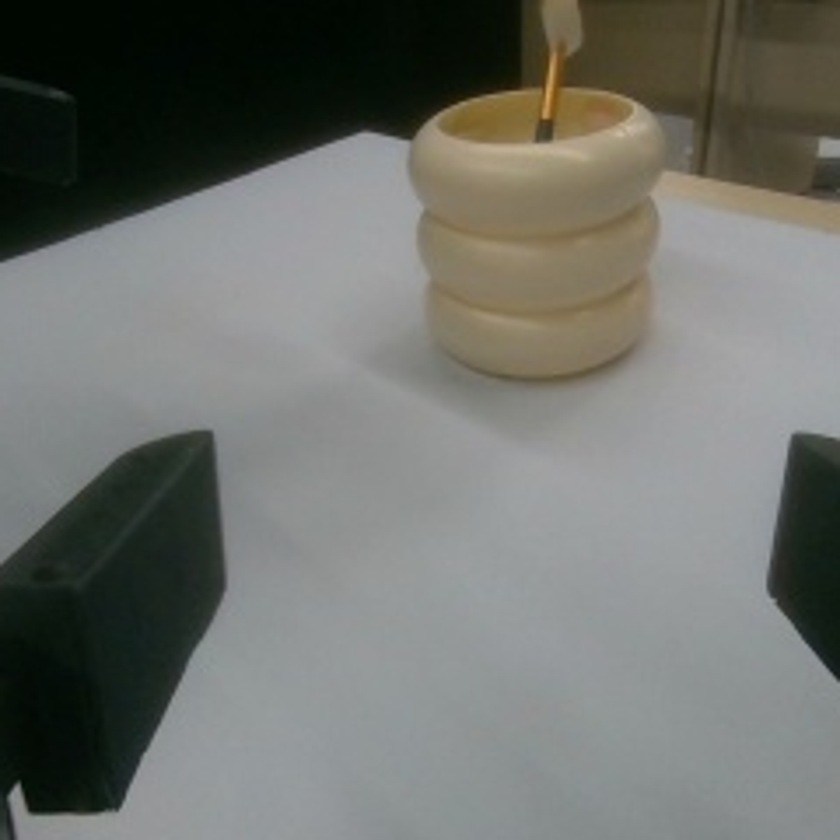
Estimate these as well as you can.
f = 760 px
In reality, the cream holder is 9.6cm wide.
